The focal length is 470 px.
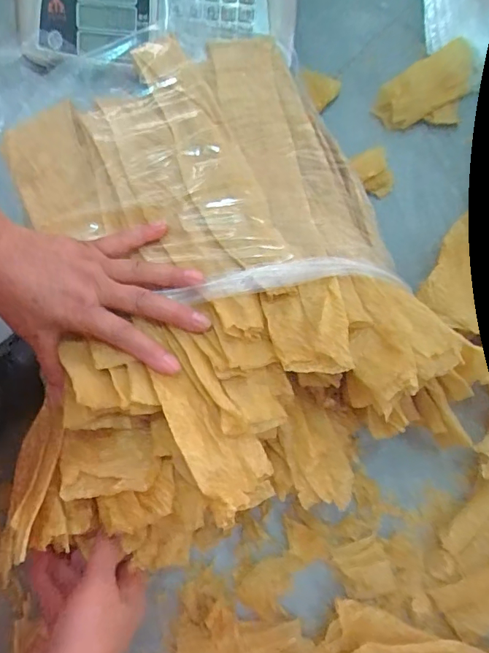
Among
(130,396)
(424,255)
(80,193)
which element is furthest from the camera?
(424,255)

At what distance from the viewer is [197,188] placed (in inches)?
15.99

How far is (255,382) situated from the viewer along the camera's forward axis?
35.0 cm

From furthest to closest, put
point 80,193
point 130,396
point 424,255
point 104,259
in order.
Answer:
point 424,255
point 80,193
point 104,259
point 130,396

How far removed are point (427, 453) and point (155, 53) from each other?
49.8 centimetres

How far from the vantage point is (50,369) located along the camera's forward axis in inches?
14.44

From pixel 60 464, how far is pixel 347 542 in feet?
0.939

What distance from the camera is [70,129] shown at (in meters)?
0.451

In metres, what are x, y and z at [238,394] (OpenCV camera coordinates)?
(-0.005, 0.049, 0.344)

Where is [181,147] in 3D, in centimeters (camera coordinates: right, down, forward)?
(-5.7, -16.1, 42.3)

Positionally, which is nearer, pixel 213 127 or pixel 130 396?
pixel 130 396

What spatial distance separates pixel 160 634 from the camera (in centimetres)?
44.4

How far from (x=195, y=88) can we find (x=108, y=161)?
11.0cm

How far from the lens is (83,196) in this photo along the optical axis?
1.377ft

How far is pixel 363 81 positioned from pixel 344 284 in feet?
1.252

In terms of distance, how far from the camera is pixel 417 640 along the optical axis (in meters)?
0.416

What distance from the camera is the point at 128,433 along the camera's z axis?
36.5 cm

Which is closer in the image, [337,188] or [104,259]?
[104,259]

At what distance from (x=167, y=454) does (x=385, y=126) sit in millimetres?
487

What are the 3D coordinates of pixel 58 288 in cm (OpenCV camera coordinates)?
(-13.5, -2.8, 34.3)

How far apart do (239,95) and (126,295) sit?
0.235 meters

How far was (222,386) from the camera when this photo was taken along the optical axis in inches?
13.48

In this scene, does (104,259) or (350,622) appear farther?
(350,622)
